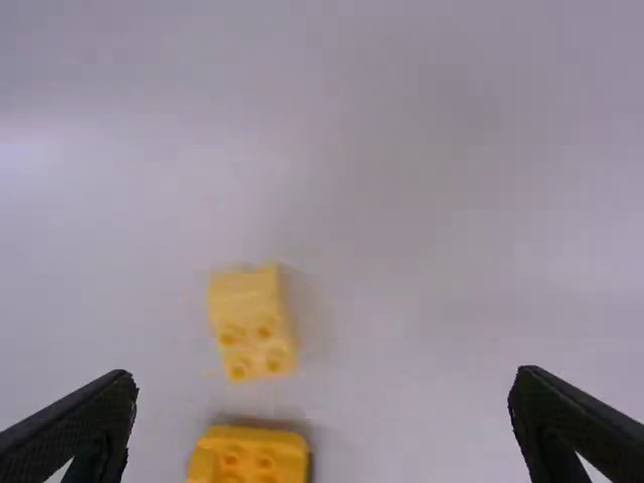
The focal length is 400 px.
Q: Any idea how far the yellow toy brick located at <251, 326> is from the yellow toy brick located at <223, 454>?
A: The distance separating the yellow toy brick located at <251, 326> and the yellow toy brick located at <223, 454> is roughly 63 millimetres.
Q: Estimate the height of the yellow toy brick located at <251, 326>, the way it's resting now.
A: The yellow toy brick located at <251, 326> rises 21 millimetres from the tabletop.
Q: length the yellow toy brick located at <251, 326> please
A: From one end to the other, the yellow toy brick located at <251, 326> is roughly 46 millimetres.
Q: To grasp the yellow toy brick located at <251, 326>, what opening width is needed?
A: The yellow toy brick located at <251, 326> measures 33 millimetres across.
